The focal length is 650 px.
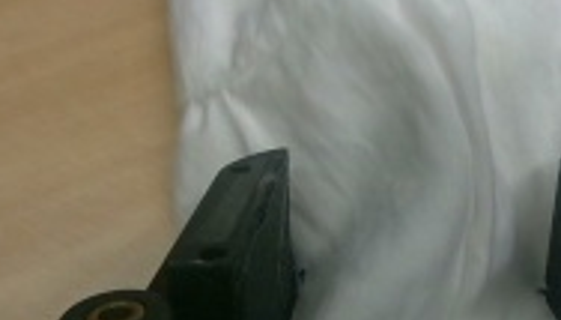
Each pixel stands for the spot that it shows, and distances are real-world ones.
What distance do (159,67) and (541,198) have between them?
3.28 inches

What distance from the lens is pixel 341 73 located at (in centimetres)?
12.3

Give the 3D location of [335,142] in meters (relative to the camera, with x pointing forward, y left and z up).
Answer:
(0.116, -0.010, 0.003)

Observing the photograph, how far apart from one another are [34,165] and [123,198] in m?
0.02

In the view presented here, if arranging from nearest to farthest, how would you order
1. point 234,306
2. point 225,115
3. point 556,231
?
point 234,306 → point 556,231 → point 225,115

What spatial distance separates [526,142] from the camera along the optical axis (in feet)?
0.36

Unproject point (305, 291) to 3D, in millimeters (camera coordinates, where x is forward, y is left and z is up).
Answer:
(102, -4, -21)

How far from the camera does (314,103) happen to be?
0.12 metres

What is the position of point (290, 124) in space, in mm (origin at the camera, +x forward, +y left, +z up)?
(120, -2, 6)

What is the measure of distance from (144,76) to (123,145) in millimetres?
17

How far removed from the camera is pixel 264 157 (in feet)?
0.34

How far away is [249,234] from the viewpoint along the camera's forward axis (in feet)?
0.26

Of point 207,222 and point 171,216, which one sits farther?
point 171,216

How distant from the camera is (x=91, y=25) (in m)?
0.15

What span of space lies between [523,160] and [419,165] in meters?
0.02

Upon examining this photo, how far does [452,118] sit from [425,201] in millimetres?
17

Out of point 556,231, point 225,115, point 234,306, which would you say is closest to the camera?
point 234,306

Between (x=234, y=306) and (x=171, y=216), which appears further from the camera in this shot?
(x=171, y=216)

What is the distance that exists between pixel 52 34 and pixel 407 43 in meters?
0.08

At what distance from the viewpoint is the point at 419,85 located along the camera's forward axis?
0.387ft

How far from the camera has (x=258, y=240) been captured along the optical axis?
83 mm

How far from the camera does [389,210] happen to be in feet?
0.35
